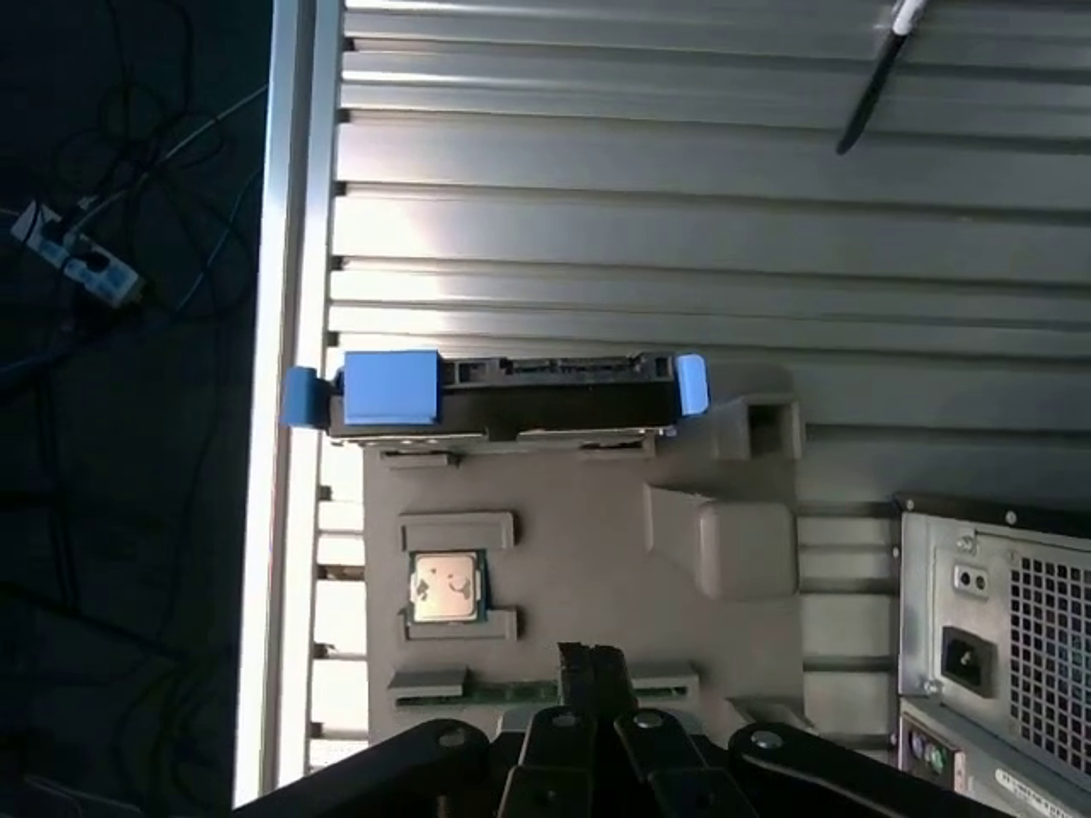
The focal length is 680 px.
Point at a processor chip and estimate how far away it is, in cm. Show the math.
Location: (445, 580)
Edge pixels: (409, 587), (481, 587)
Span in pixels = 481 - 409 = 72 px
Physical span ~ 3.4 cm
Distance from the camera = focal length * physical span / span in pixels = 680 * 3.4 / 72 = 32.1 cm
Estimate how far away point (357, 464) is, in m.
0.34
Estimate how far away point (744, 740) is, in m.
0.11
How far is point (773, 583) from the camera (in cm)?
20.0
